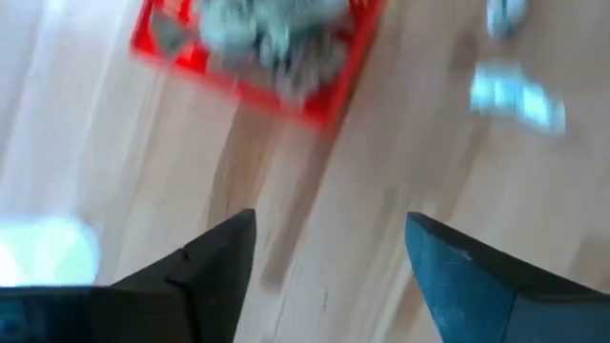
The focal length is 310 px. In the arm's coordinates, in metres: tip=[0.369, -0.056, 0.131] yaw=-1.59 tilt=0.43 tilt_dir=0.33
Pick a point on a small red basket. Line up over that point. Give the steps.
Small red basket: pixel (320, 112)
Where the gripper would land: (347, 209)
Error right in the image ≈ -0.019 m
Error up in the image ≈ 0.073 m
Image right, in the arm's axes = (cos(yaw), sin(yaw)) = (cos(-1.59), sin(-1.59)) = (-0.019, -1.000)
Image up, in the arm's axes = (-sin(yaw), cos(yaw)) = (1.000, -0.019)
Move = error right * image right + error up * image up = -0.019 * (-0.019, -1.000) + 0.073 * (1.000, -0.019) = (0.073, 0.018) m
Target = tip + move = (0.369, -0.056) + (0.073, 0.018) = (0.442, -0.038) m
Length of the move = sqrt(0.073^2 + 0.018^2) = 0.075 m
Lined up already (within 0.02 m)? 0.075 >= 0.02, so no
